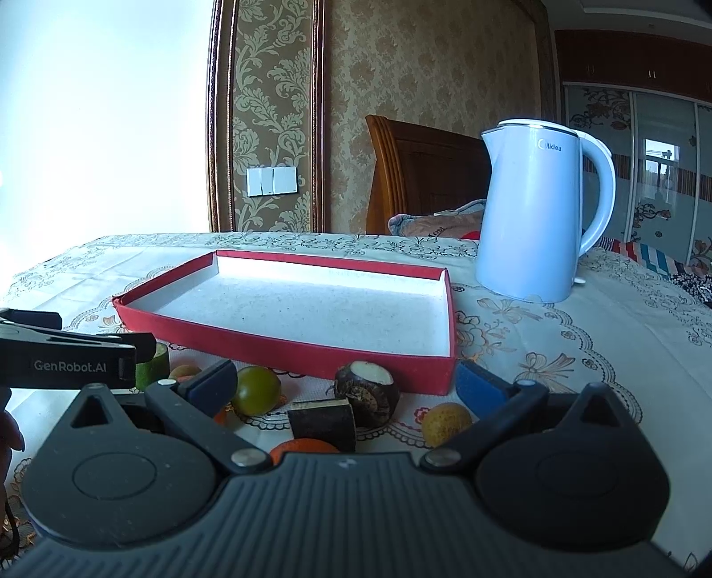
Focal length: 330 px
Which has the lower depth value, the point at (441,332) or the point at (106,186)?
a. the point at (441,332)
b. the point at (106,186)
a

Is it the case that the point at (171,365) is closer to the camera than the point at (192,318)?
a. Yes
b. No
a

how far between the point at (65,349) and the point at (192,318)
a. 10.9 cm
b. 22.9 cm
b

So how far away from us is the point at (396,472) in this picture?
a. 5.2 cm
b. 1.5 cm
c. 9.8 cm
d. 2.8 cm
a

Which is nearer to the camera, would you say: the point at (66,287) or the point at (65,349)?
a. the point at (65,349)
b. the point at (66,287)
a

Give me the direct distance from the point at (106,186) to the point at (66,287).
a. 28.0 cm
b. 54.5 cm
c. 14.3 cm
b

